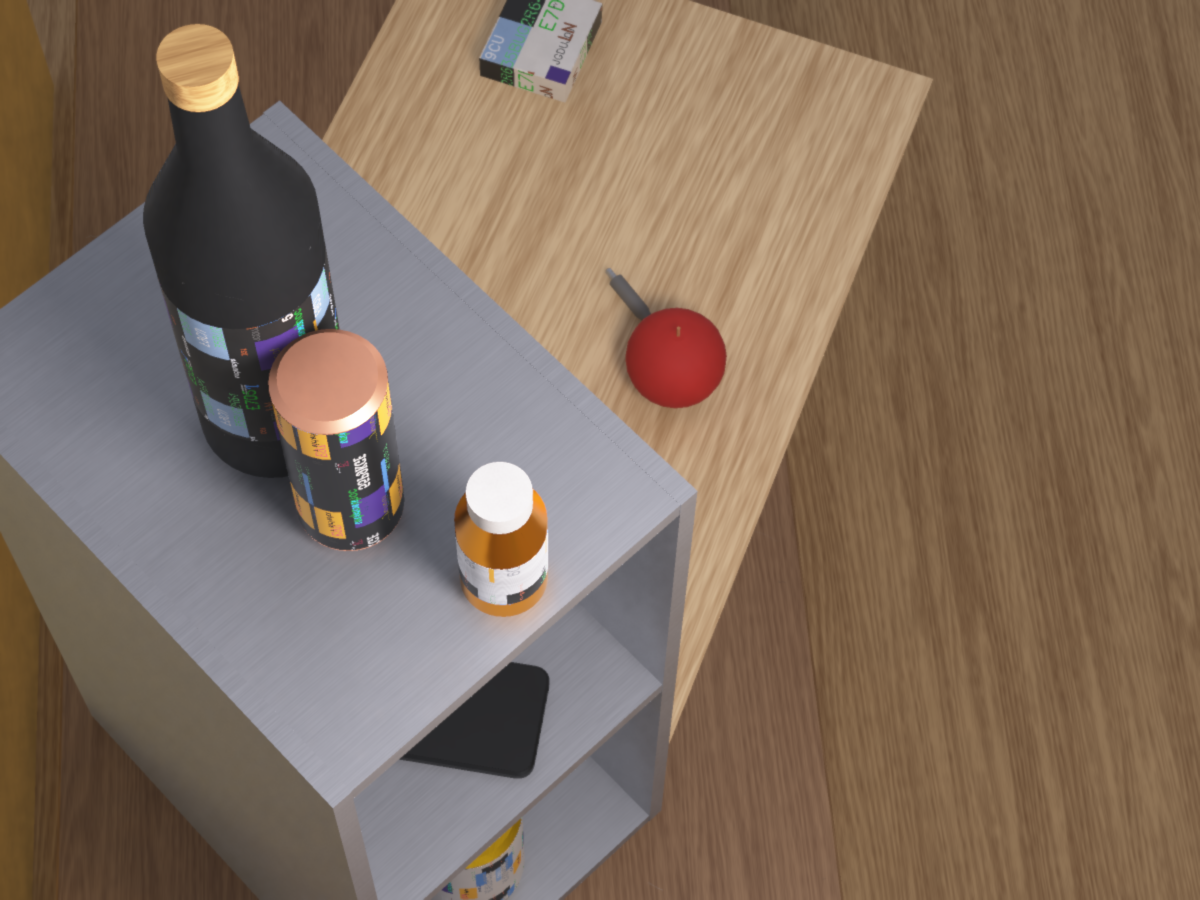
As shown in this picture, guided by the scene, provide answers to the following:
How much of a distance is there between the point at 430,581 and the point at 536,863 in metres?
0.49

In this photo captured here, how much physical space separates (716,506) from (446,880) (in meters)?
0.47

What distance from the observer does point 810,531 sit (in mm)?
2444

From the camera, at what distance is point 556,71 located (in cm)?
189.5

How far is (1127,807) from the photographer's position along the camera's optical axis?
231.9 cm

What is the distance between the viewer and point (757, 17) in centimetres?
272.7

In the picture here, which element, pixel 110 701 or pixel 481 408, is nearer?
pixel 481 408

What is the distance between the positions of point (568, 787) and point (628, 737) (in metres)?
0.11

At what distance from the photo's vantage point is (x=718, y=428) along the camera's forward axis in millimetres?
1786

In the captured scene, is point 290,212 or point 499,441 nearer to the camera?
point 290,212

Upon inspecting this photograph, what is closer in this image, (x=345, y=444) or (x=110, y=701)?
(x=345, y=444)

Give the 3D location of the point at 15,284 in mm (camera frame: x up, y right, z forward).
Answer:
(162, -571, 2376)

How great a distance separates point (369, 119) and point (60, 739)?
1.793 feet

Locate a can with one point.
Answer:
(338,438)

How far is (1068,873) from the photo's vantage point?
228.9 cm

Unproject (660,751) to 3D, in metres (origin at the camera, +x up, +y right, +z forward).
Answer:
(-0.190, 0.038, 1.534)

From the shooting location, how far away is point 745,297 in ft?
6.03

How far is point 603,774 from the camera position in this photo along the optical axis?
5.427 ft
